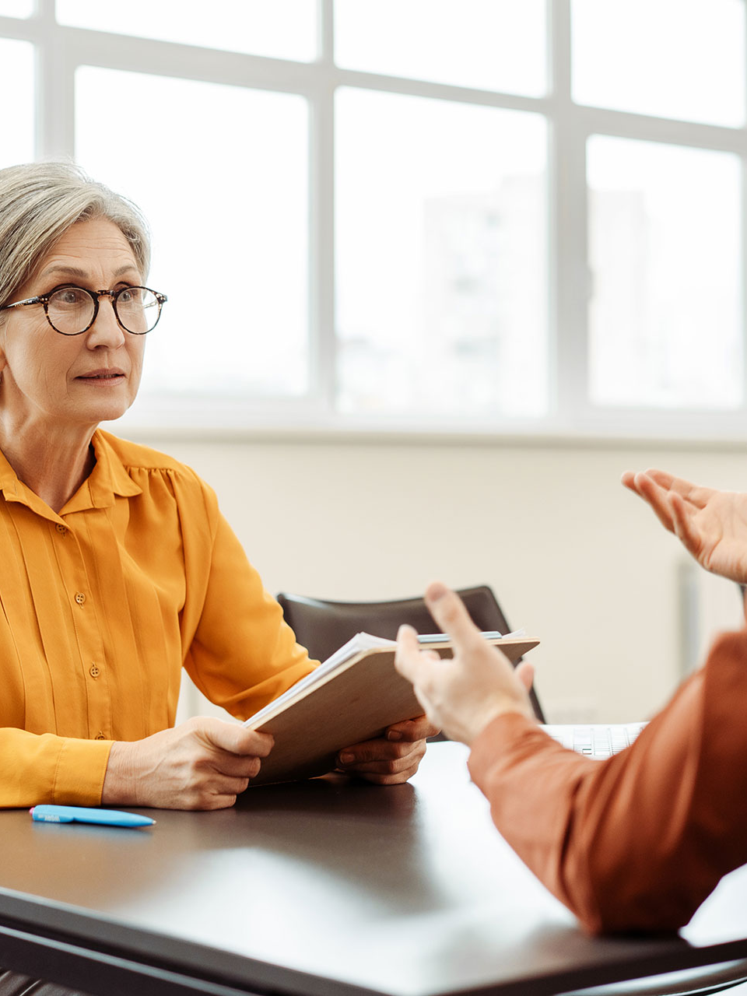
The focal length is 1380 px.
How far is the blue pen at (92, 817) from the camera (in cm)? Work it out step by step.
Edge pixels: (30, 812), (153, 821)
Real size across the view ≈ 11.8 cm
Size in the image = √((153 − 30)² + (821 − 812)²) = 123 px
Depth = focal length × real size / size in the image = 1380 × 11.8 / 123 = 132.4 cm
